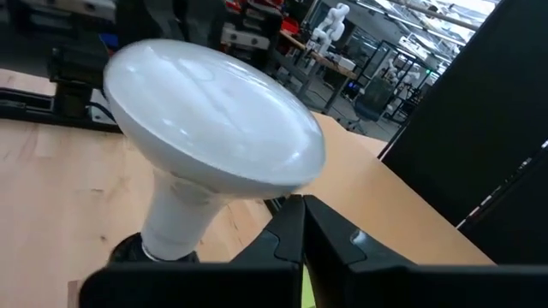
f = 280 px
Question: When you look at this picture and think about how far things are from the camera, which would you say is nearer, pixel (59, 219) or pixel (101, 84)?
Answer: pixel (59, 219)

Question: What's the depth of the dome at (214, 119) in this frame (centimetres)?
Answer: 10.1

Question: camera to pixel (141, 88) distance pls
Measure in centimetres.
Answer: 9.7

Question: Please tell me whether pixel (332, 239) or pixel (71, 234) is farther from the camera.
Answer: pixel (71, 234)

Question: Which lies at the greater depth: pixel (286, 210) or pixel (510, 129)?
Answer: pixel (510, 129)

